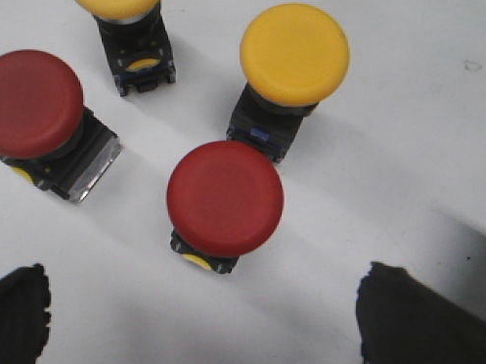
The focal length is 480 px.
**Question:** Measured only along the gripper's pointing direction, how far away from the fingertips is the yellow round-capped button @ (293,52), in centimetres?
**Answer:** 7.3 cm

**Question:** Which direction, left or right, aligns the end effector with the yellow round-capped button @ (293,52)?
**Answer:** Right

